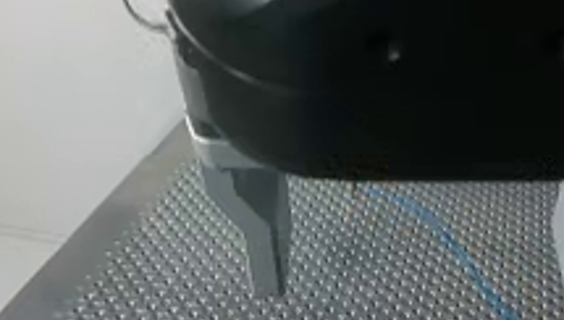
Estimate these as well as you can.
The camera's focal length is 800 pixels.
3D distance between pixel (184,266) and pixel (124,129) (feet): 3.4
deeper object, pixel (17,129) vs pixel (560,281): pixel (17,129)
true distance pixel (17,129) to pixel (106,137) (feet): 0.7
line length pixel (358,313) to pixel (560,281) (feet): 0.7
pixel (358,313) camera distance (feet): 2.4
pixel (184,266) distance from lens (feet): 2.6
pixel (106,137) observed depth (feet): 5.9
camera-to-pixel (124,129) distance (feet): 5.9
